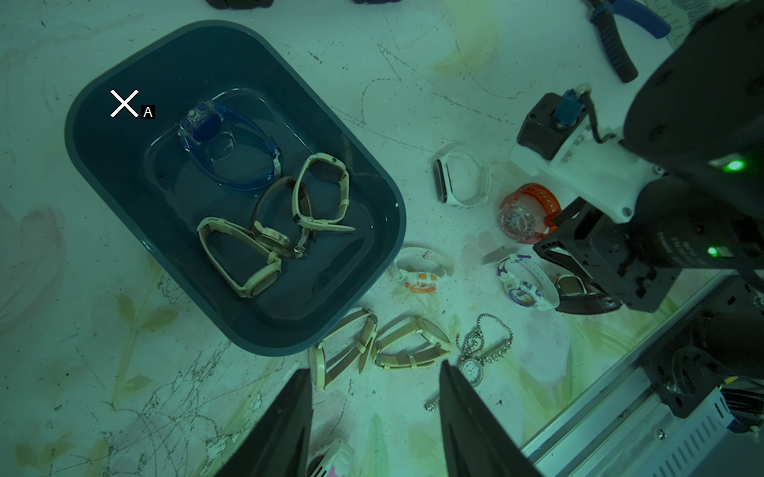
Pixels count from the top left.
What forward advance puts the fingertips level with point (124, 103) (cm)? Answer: about 17.6 centimetres
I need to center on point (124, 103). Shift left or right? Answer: left
